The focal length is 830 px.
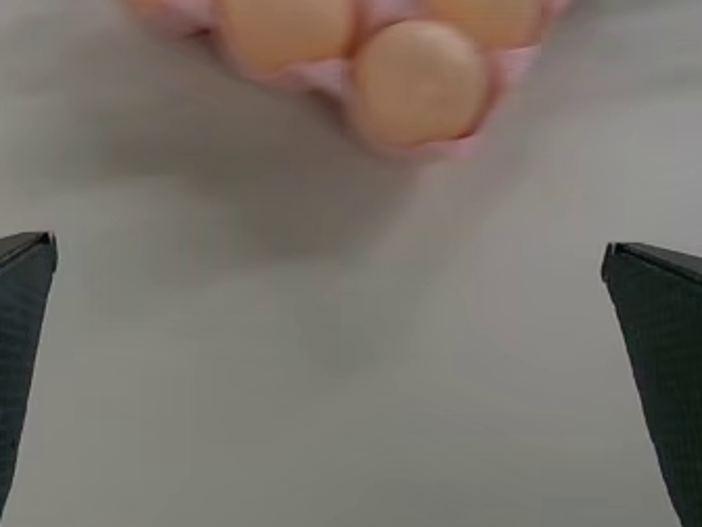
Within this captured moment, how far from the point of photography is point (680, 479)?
8.9cm

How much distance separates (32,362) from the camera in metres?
0.093

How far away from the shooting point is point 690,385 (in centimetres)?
8.7

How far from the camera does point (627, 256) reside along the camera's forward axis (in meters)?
0.103

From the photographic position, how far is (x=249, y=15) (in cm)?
23.0

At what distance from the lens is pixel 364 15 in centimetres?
23.3

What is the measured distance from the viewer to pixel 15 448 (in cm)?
8.7

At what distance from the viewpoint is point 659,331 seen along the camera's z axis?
0.094m

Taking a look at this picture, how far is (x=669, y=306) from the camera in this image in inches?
3.62
